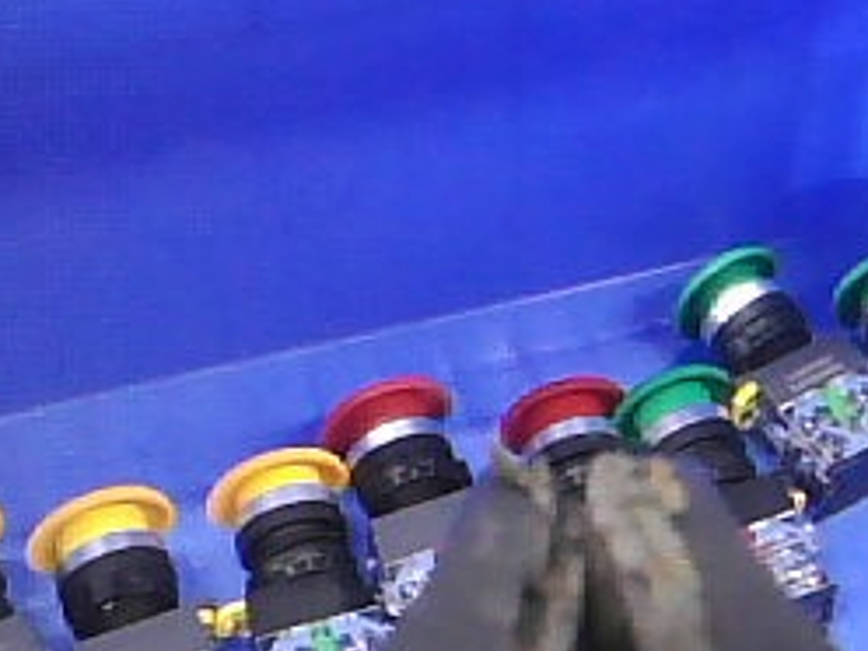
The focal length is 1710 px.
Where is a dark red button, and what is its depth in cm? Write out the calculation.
Pixel: (393, 400)
Edge pixels: (325, 432), (443, 388)
Apparent size = sqrt((443 - 325)^2 + (432 - 388)^2) = 126 px
True size: about 3.4 cm
Distance from the camera = focal length * true size / apparent size = 1710 * 3.4 / 126 = 46.1 cm
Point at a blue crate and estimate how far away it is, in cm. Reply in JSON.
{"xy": [36, 225], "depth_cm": 45.9}
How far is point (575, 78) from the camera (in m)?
0.487
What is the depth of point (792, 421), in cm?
48.3
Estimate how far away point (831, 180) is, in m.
0.553
